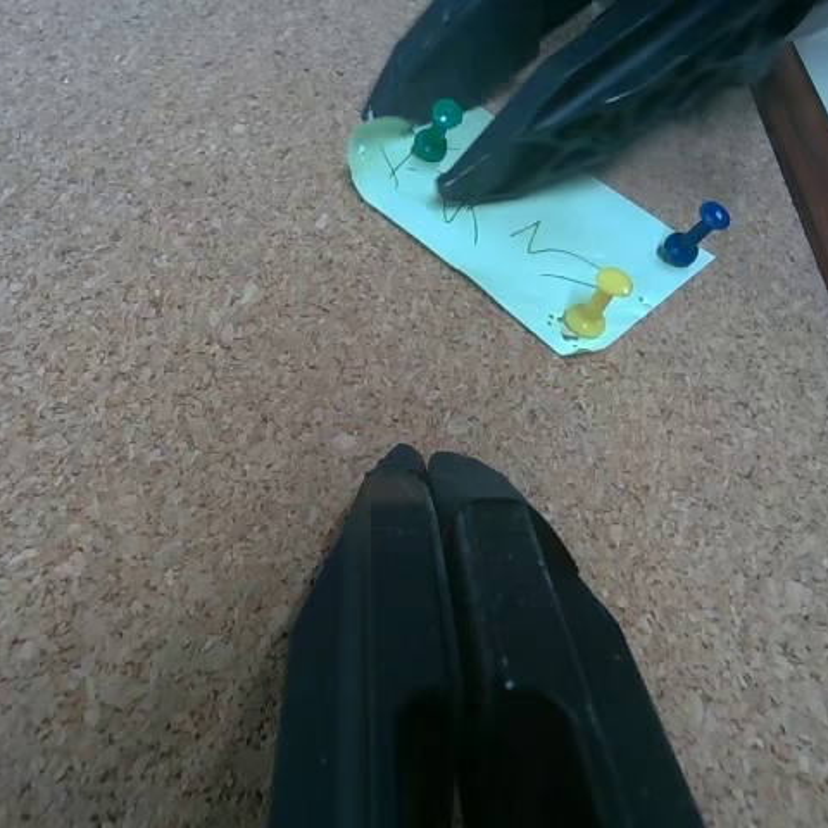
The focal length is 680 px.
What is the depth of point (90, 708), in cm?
8.3
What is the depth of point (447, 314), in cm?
12.8
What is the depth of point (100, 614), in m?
0.090
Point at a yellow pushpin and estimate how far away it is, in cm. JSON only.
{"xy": [583, 318], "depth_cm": 12.9}
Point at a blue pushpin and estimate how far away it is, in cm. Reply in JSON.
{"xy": [678, 250], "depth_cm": 14.1}
